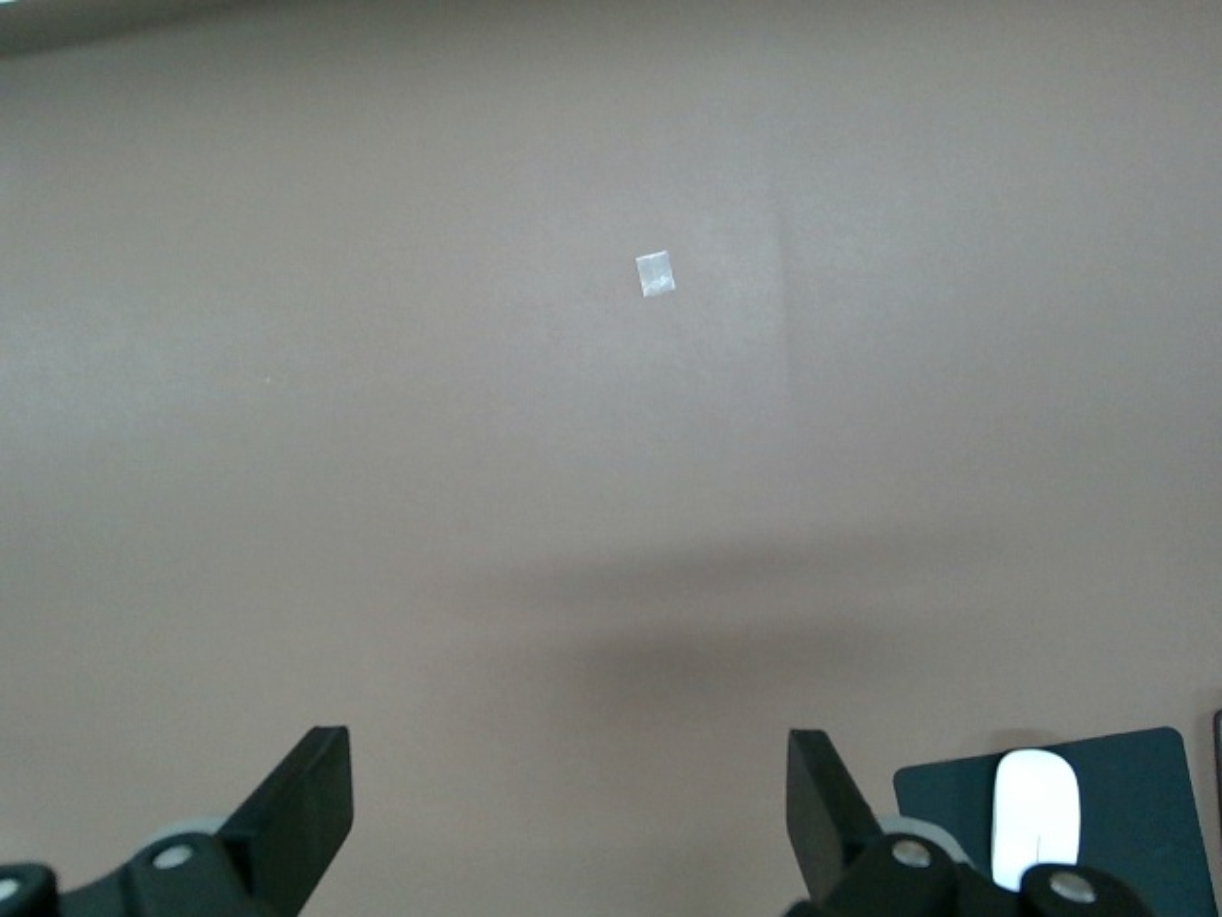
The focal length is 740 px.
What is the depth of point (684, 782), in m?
0.59
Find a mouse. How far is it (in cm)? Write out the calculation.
Pixel: (1037, 803)
Opposite edges: (993, 818), (1079, 821)
Apparent size = sqrt((1079 - 993)^2 + (821 - 818)^2) = 86 px
Actual size ≈ 5.9 cm
Depth = focal length * actual size / apparent size = 740 * 5.9 / 86 = 50.8 cm
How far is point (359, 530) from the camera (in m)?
0.60
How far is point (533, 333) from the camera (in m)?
0.57
